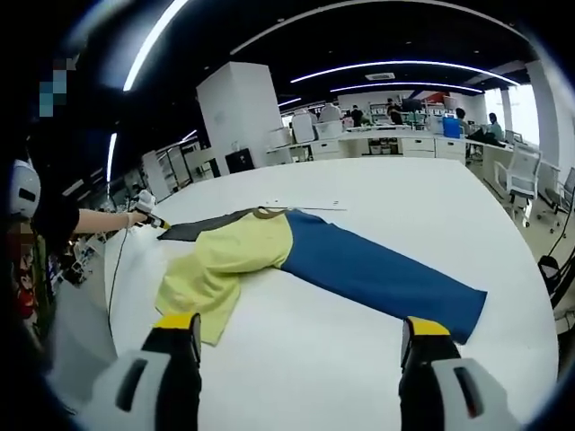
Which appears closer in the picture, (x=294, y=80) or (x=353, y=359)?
(x=353, y=359)

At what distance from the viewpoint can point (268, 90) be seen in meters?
2.65

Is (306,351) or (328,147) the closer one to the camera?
(306,351)

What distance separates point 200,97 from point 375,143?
3.90 m

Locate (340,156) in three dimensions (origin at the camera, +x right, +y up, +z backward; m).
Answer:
(0.522, 0.886, -2.165)

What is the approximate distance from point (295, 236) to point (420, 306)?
0.882 feet

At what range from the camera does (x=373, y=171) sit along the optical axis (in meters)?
0.67

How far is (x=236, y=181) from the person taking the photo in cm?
109.1

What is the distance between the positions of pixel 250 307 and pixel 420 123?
221.30 inches

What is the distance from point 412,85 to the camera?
3726mm

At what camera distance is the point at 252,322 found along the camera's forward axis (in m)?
0.23

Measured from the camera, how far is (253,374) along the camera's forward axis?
161 mm

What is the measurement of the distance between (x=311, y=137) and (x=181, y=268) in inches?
92.16

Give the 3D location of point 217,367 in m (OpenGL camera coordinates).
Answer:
(-0.098, -0.169, -0.170)

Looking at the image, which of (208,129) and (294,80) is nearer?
(208,129)

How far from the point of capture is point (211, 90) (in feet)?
7.60

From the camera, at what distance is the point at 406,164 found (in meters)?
0.69
